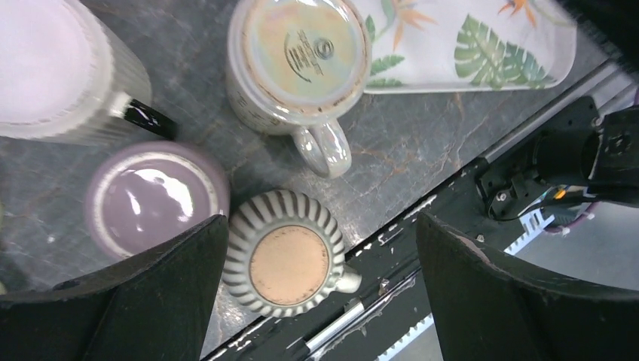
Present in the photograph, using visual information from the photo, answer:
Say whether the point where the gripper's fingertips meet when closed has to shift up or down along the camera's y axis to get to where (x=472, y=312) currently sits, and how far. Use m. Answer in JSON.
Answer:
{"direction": "down", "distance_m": 0.019}

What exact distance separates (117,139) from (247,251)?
14.3 centimetres

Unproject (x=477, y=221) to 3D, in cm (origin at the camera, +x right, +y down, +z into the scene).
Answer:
(17.6, 4.6, 37.5)

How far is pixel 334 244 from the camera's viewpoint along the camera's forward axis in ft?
0.82

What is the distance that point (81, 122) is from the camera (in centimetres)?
18.0

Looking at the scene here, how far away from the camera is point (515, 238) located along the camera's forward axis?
0.40m

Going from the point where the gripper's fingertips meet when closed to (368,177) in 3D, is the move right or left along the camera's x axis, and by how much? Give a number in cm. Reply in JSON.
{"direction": "right", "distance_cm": 4.7}

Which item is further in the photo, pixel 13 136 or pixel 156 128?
pixel 156 128

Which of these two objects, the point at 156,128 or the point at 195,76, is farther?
the point at 195,76

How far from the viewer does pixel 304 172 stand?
0.31 meters

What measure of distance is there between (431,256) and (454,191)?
0.26 metres

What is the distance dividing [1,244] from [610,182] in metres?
0.51

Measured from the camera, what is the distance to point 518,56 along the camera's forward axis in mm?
371

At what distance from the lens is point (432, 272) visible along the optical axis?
126mm

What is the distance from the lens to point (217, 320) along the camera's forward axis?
300 mm

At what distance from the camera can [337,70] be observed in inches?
7.63

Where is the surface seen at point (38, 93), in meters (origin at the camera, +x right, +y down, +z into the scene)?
(-0.149, -0.046, 0.168)

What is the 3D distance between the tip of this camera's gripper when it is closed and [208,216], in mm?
93

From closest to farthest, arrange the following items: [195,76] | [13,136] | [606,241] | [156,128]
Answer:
[13,136] < [156,128] < [195,76] < [606,241]

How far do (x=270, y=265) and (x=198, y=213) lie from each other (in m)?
0.06

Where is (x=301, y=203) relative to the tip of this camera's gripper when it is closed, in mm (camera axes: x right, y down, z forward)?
(-16, -2, 99)

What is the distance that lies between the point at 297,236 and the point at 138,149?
11.7 centimetres

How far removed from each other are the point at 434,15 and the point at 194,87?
248 mm

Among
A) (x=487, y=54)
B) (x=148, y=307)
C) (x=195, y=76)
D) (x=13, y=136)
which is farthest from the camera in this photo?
(x=487, y=54)

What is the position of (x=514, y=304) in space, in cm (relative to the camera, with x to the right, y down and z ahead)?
(4.3, 2.8, 7.3)

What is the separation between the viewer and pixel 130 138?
10.45 inches

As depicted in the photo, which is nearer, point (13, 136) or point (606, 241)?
point (13, 136)
